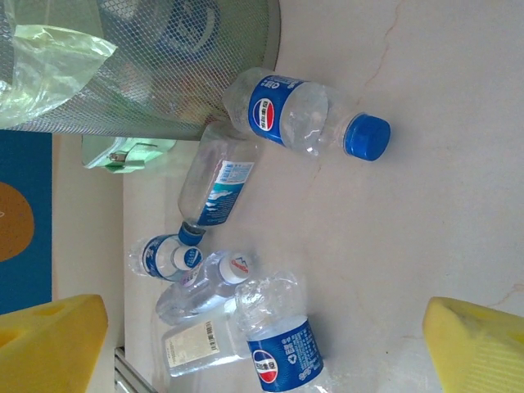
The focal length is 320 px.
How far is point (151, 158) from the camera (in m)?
0.549
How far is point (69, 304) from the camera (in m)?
0.083
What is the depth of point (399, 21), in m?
0.235
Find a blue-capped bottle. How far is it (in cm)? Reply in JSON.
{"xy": [226, 155], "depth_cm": 32.3}
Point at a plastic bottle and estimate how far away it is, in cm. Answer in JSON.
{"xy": [206, 286], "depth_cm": 34.3}
